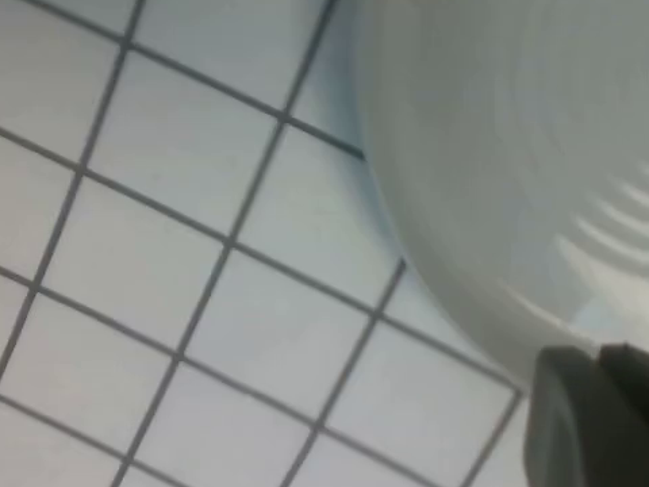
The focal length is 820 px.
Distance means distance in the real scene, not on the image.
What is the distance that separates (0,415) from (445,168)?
0.16 m

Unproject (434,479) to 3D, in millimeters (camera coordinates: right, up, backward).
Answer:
(34, -72, -253)

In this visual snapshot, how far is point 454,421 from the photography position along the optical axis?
0.25 meters

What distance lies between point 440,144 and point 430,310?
49 mm

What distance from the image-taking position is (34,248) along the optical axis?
241 mm

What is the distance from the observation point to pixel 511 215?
0.23m

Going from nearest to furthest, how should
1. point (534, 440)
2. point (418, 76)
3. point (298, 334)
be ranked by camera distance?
point (534, 440) < point (418, 76) < point (298, 334)

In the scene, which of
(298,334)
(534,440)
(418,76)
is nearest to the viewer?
(534,440)

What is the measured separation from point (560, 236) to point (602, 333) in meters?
0.03

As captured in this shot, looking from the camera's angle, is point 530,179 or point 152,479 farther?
point 152,479

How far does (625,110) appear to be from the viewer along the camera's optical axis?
0.734 feet

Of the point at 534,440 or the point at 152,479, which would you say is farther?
the point at 152,479

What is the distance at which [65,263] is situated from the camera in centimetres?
24.2

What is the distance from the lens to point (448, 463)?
0.823 feet

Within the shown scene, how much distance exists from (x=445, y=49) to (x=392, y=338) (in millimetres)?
83

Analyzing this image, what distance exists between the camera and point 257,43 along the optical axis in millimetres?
225

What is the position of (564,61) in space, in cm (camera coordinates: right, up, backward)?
(6.3, 4.8, -22.2)

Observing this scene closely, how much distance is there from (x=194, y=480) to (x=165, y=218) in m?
0.09

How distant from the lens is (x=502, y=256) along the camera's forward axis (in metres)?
0.23

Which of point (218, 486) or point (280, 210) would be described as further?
point (218, 486)

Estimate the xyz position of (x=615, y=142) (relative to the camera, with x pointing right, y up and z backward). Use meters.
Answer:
(0.078, 0.027, -0.226)

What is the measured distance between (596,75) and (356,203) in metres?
0.07

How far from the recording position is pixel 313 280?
23.9 centimetres
